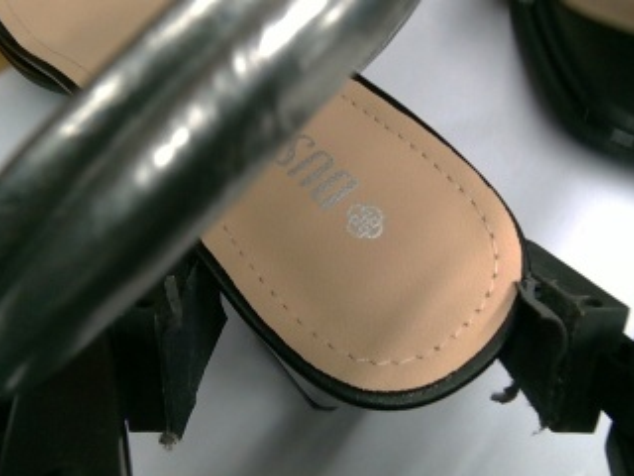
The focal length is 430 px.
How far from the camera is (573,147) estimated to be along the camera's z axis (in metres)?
0.159

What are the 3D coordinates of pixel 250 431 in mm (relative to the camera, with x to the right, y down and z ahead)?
(-19, 54, 120)

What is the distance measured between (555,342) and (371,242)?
34 millimetres

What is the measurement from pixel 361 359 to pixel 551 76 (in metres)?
0.153

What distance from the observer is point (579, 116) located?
6.33 inches

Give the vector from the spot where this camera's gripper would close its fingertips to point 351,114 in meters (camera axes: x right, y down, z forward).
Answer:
(-0.001, -0.032, -0.027)

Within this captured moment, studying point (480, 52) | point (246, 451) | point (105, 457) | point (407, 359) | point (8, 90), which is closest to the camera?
point (105, 457)

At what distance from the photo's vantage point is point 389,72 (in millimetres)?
164

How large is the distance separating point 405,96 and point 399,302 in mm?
111

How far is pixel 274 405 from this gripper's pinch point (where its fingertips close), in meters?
0.046

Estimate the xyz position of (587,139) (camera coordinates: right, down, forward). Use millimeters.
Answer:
(101, -37, 161)

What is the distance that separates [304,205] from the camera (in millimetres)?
79

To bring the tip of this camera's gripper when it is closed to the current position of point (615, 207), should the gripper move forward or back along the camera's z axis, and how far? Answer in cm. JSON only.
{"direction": "forward", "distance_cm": 3.9}

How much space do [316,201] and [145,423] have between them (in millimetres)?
47

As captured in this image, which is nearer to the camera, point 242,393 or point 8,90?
point 242,393

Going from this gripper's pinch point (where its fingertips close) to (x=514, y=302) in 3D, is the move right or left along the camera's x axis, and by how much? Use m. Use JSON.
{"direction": "right", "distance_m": 0.025}

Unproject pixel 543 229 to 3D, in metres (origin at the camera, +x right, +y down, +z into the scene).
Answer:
(0.078, -0.003, 0.148)

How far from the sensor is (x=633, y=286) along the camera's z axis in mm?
143

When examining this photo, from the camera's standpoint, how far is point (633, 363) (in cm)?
6.4

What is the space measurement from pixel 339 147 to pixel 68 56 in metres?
0.076

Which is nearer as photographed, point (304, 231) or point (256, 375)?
point (304, 231)

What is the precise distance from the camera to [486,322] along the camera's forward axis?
71 millimetres

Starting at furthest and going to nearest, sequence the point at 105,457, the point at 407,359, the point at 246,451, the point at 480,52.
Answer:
the point at 480,52 → the point at 246,451 → the point at 407,359 → the point at 105,457

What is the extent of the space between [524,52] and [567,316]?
142 millimetres

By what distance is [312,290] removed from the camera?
0.073 m

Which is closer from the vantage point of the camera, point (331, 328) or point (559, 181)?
point (331, 328)

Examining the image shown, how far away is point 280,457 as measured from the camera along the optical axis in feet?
0.389
